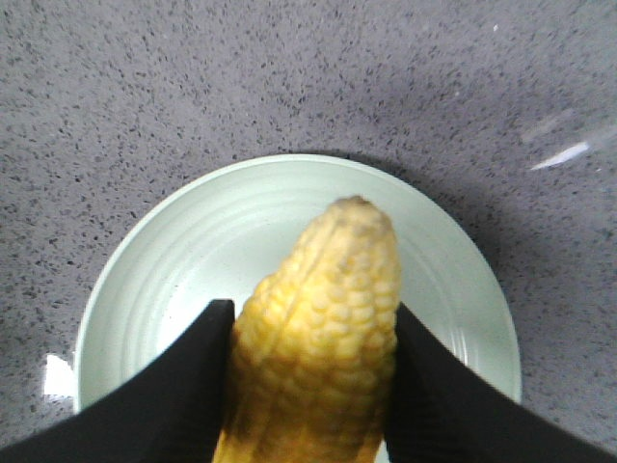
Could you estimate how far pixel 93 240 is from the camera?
24.8 centimetres

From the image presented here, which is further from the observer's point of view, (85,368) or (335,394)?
(85,368)

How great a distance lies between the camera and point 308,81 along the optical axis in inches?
10.08

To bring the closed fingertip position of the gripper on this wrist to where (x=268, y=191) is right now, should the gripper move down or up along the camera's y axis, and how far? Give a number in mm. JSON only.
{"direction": "up", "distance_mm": 43}

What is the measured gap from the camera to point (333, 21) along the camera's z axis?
0.261 m

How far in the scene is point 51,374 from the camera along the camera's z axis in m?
0.242

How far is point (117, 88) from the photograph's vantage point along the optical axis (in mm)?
255

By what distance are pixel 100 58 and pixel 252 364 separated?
0.715 ft

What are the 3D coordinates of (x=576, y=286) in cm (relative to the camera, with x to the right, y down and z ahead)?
(14.1, 3.6, 25.3)

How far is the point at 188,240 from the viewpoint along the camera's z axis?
0.768 ft

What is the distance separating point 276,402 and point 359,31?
21.6 cm

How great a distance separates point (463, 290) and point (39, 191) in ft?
0.717

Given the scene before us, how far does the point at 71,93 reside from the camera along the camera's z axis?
0.255m

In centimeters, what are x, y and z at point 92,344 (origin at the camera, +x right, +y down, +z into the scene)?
(-9.8, 5.8, 21.8)

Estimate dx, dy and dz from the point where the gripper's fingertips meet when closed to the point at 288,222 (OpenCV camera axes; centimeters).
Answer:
(-1.0, -2.8, 11.6)

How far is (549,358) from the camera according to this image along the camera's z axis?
0.818 feet

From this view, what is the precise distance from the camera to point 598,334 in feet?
0.825

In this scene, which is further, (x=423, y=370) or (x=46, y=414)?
(x=46, y=414)

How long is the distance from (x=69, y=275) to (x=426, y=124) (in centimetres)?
20.0

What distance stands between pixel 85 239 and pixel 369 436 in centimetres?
19.4

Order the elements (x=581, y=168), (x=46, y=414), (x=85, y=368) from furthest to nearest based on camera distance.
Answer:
(x=581, y=168) > (x=46, y=414) > (x=85, y=368)

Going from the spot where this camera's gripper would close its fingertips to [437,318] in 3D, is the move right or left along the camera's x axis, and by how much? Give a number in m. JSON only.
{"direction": "right", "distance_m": 0.062}

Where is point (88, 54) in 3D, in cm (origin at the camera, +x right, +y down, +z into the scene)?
(-11.7, -8.7, 25.7)

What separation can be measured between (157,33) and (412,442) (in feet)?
0.795

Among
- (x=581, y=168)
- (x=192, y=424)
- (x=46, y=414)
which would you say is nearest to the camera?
(x=192, y=424)

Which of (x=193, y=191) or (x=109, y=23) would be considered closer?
(x=193, y=191)

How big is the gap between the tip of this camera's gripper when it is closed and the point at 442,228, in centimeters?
12.5
